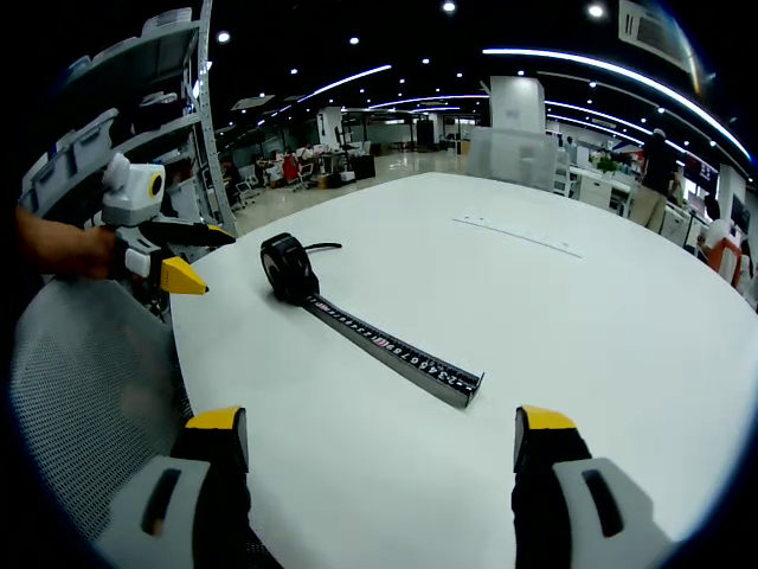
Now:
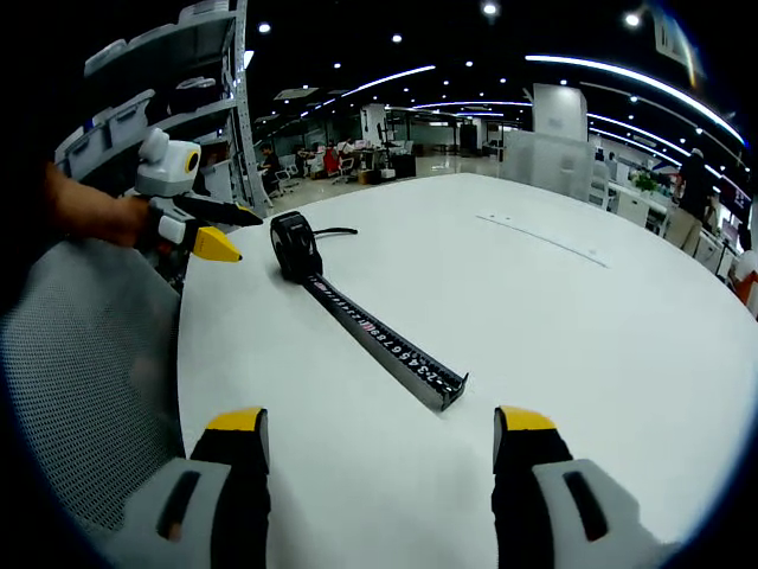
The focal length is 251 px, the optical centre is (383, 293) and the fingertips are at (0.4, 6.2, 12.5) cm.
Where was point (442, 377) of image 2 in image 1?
[461, 379]
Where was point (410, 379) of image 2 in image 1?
[431, 385]
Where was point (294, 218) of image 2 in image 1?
[287, 241]
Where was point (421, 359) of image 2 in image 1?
[438, 366]
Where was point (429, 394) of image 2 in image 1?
[451, 394]
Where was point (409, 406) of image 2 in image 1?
[431, 407]
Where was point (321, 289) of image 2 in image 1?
[324, 310]
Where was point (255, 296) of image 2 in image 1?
[252, 321]
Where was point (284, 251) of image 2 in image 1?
[278, 275]
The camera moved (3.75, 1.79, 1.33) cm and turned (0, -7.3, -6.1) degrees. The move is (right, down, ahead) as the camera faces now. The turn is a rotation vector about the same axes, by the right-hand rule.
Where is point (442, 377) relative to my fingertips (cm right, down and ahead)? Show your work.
In image 1: (461, 379)
Lens distortion: small
Without the rotation = (461, 379) rotated by (0, 7.3, 6.1) degrees = (487, 393)
Disparity in x = 487 - 442 = 45 px
Pixels from centre = 487 - 383 = 104 px
Depth = (focal length * move right - pixels from centre * move ahead) / disparity = (251 * 3.75 - 104 * 1.33) / 45 = (941.25 - 138.32) / 45 = 802.93 / 45 = 17.8 cm
Right of the camera ~ 4.5 cm
Down from the camera ~ 6.3 cm
Offset = (right, down, depth) - fingertips = (4.5, 6.3, 17.8) - (0.4, 6.2, 12.5) = (4.1, 0.1, 5.3) cm
Would the fingertips close on that exact spot? no
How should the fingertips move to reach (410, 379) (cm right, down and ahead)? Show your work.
In image 1: (431, 385)
Lens distortion: small
Without the rotation = (431, 385) rotated by (0, 7.3, 6.1) degrees = (455, 394)
Disparity in x = 455 - 410 = 45 px
Pixels from centre = 455 - 383 = 72 px
Depth = (focal length * move right - pixels from centre * move ahead) / disparity = (251 * 3.75 - 72 * 1.33) / 45 = (941.25 - 95.76) / 45 = 845.49 / 45 = 18.8 cm
Right of the camera ~ 2.1 cm
Down from the camera ~ 6.8 cm
Offset = (right, down, depth) - fingertips = (2.1, 6.8, 18.8) - (0.4, 6.2, 12.5) = (1.7, 0.6, 6.3) cm
Would the fingertips close on that exact spot? no
